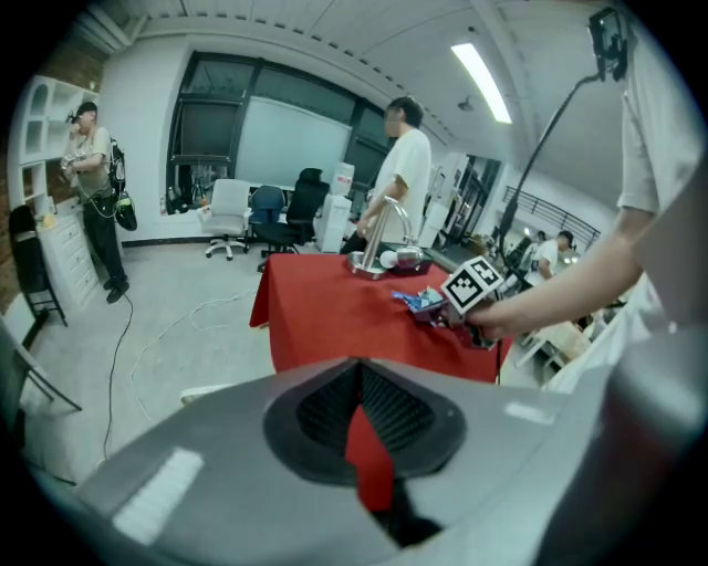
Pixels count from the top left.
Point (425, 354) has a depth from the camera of 31.2 centimetres.
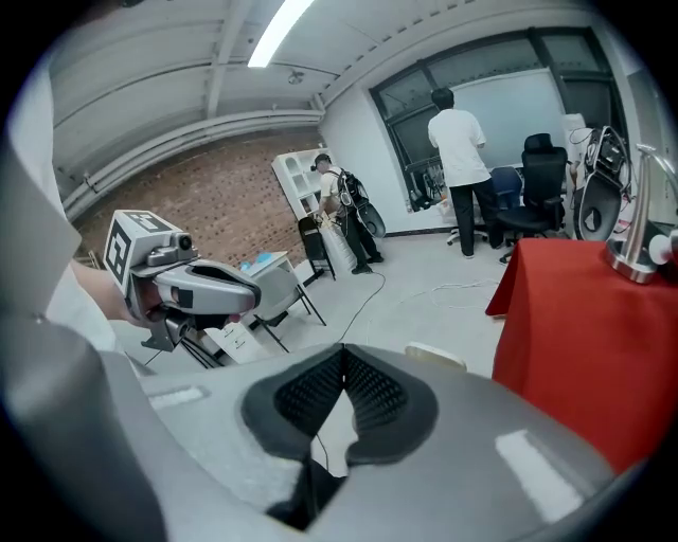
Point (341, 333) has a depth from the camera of 135.5 centimetres.
